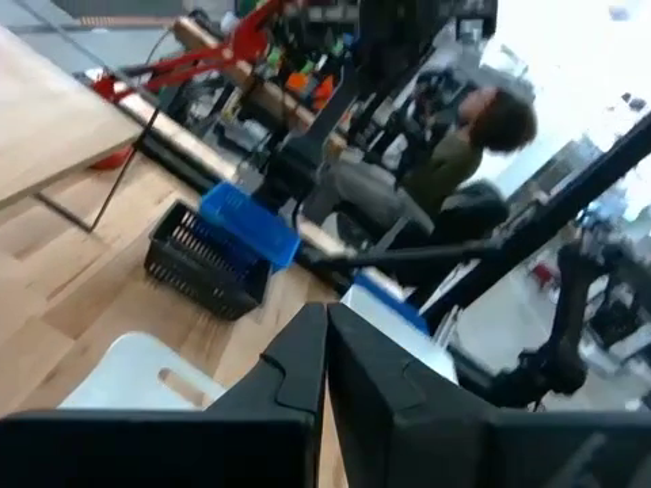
[request] i need the depth for the surface at column 568, row 349
Report lengths in cm.
[reply] roughly 83.3 centimeters
[request] i need the depth for the surface at column 120, row 393
Report lengths in cm.
[reply] roughly 37.8 centimeters
[request] i need the depth for the surface at column 58, row 454
Report lengths in cm.
[reply] roughly 3.2 centimeters
[request] i need the depth for the surface at column 69, row 236
Report lengths in cm.
[reply] roughly 47.4 centimeters
[request] i need the depth for the surface at column 426, row 255
Report lengths in cm.
[reply] roughly 76.1 centimeters
[request] i need the depth for the surface at column 164, row 355
Report lengths in cm.
[reply] roughly 44.4 centimeters
